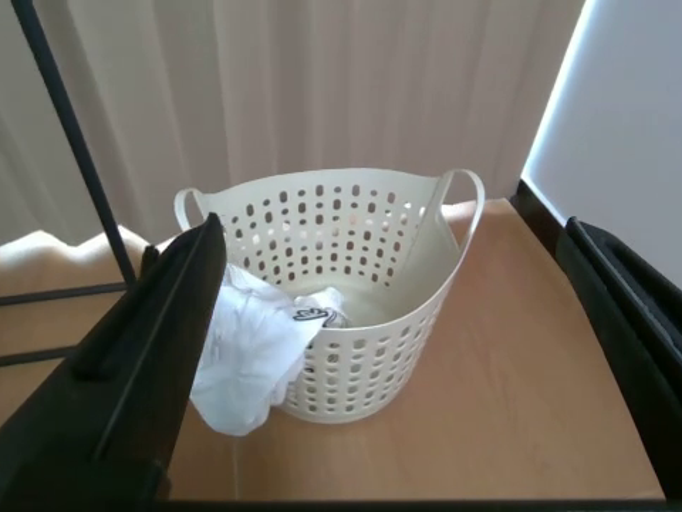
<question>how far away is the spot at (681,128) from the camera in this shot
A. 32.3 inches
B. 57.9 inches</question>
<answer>A. 32.3 inches</answer>
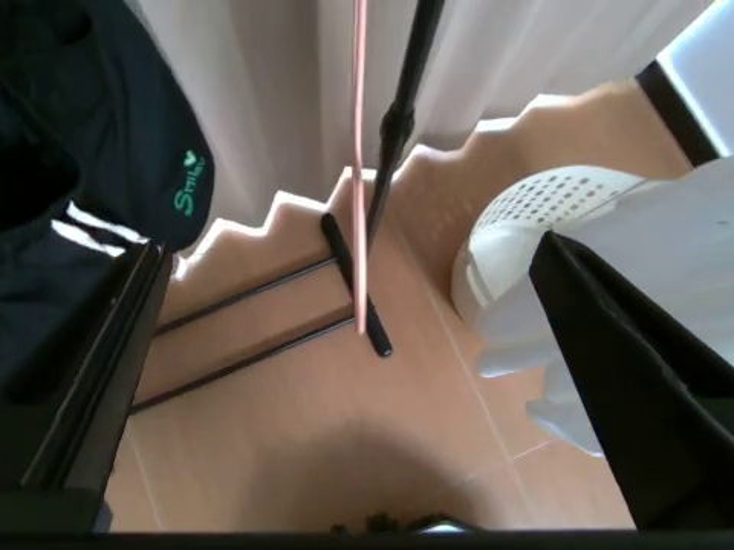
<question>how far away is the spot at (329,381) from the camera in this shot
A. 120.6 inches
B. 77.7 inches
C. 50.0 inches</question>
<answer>C. 50.0 inches</answer>
